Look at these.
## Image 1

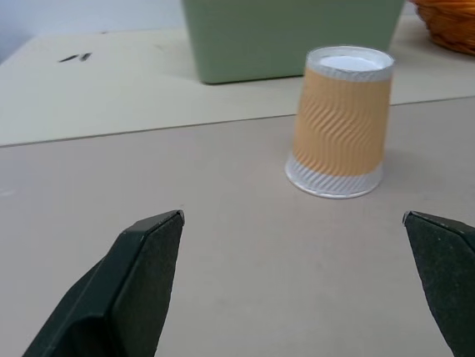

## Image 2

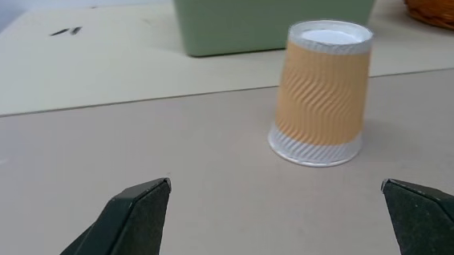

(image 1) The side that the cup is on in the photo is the right.
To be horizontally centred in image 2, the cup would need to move left.
